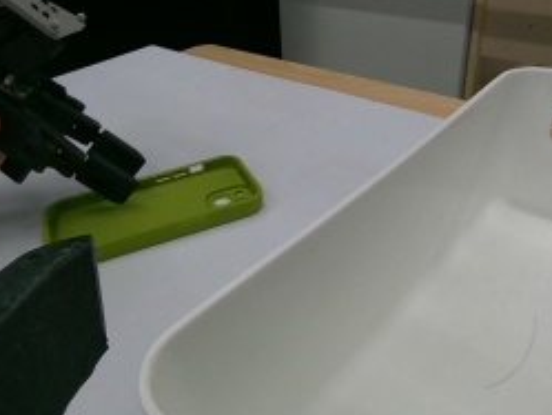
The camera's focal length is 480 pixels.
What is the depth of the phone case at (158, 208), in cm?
33.6
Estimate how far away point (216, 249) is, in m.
0.32
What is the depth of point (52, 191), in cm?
39.7
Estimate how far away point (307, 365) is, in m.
0.20
